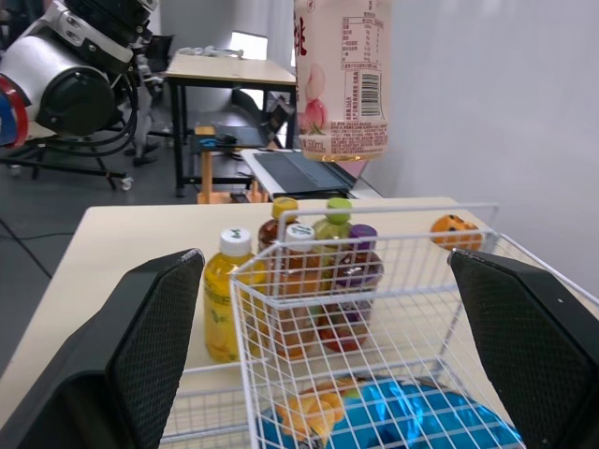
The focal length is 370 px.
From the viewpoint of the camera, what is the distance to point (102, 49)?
299 mm

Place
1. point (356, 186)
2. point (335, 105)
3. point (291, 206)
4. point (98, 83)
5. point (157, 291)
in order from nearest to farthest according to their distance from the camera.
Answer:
1. point (157, 291)
2. point (335, 105)
3. point (98, 83)
4. point (291, 206)
5. point (356, 186)

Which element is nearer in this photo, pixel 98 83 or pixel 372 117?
pixel 372 117

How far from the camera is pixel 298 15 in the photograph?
0.212 m

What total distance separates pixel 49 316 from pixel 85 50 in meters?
0.316

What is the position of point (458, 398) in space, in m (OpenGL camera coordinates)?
(0.114, -0.125, -0.263)

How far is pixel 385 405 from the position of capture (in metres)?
0.256

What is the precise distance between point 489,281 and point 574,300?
1.8 cm

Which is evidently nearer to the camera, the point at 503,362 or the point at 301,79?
the point at 503,362

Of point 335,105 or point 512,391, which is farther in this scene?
point 335,105

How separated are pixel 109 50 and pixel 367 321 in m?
0.364

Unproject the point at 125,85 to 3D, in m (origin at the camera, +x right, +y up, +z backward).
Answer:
(-0.165, 0.132, -0.341)

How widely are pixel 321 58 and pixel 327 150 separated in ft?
0.172

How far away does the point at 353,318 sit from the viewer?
0.395 metres

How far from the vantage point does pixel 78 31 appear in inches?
11.31

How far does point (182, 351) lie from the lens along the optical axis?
0.085 meters

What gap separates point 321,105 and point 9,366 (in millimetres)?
415

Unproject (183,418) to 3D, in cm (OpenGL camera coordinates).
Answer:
(-11.0, -18.0, -33.9)

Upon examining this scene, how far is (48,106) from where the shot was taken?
0.926 feet

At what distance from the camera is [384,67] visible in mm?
218

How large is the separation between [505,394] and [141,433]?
7.4cm

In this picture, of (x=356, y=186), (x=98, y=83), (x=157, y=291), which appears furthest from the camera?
(x=356, y=186)

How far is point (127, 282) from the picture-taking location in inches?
2.86
